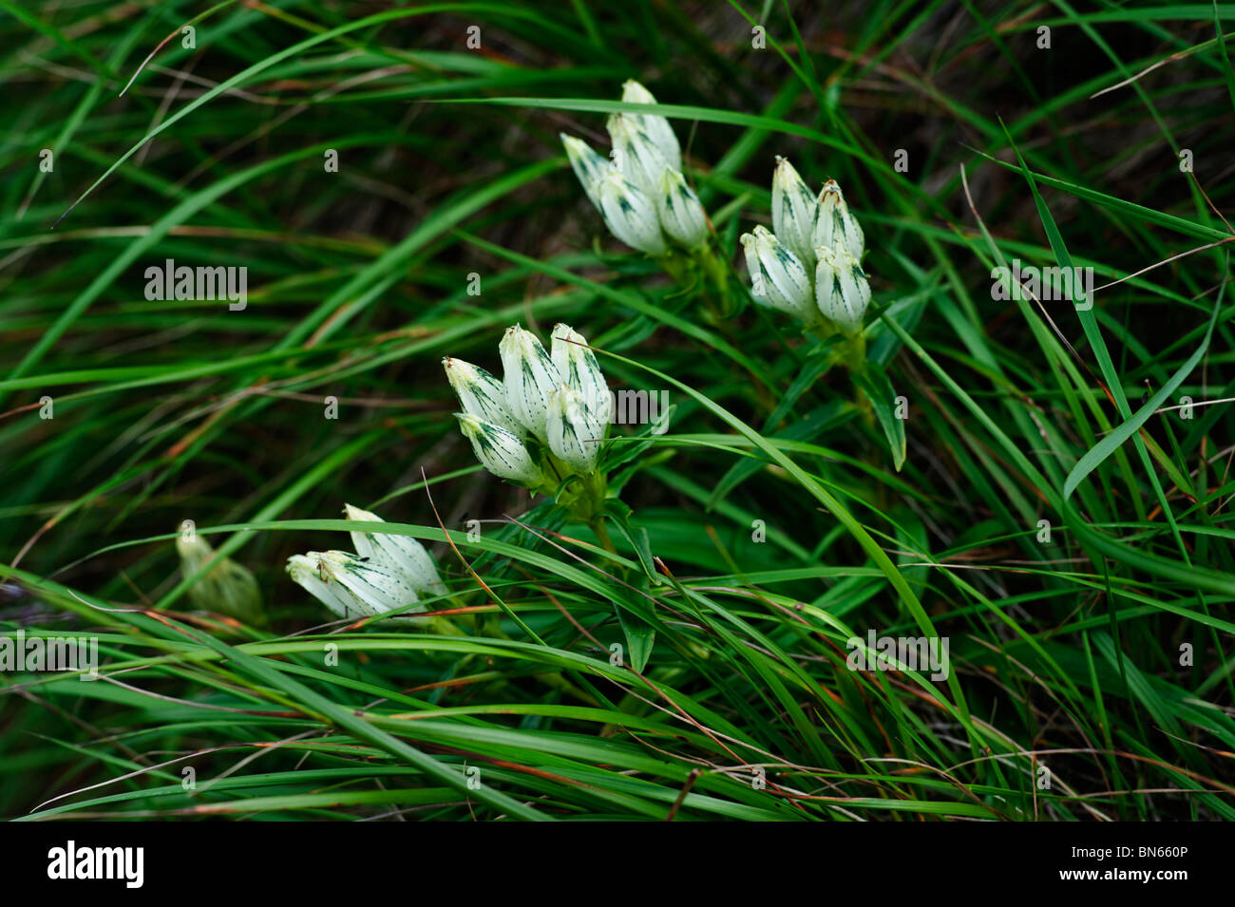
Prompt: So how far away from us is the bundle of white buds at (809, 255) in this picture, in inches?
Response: Roughly 13.9 inches.

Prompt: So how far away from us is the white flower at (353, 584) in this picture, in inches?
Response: Roughly 12.9 inches.

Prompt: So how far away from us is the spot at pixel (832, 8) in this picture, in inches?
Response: Roughly 20.7 inches.

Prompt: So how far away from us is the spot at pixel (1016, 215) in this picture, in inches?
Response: Roughly 18.5 inches.

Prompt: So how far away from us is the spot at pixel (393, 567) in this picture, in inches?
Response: Roughly 13.1 inches.

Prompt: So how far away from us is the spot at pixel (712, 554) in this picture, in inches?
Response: Roughly 15.9 inches.

